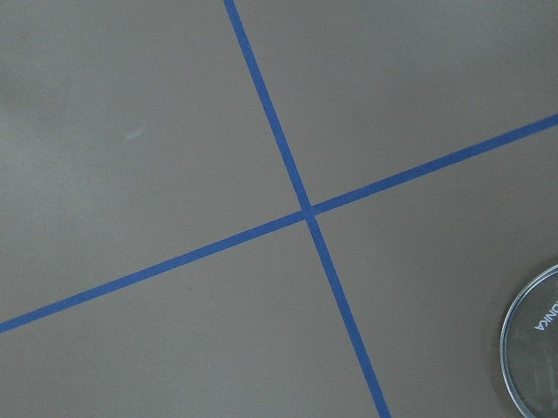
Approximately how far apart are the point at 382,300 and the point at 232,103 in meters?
0.25

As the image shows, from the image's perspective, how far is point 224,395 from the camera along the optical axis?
398 millimetres

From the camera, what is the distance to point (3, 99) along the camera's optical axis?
44.6 cm

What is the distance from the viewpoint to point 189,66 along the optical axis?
16.79 inches

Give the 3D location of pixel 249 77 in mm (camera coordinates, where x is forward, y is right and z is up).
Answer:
(419, -30, 138)

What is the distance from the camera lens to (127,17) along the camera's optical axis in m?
0.44

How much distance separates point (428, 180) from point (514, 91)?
0.395 feet

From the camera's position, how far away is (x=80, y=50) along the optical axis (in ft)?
1.45

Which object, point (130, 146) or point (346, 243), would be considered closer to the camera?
point (346, 243)

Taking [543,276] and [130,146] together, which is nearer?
[543,276]

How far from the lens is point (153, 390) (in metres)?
0.41

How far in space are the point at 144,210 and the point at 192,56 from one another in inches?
6.70

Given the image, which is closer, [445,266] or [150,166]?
[445,266]

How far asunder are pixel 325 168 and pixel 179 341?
0.23 m

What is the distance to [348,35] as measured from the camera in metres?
0.41

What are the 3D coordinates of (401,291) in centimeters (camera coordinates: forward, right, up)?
(38.8, 11.7, -7.7)

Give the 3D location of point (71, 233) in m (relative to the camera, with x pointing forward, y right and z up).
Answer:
(0.427, -0.218, -0.024)

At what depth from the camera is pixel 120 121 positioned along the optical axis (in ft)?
1.41

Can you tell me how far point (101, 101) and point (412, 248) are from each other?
357 millimetres

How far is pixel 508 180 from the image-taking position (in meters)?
0.39

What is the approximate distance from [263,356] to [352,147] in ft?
0.74
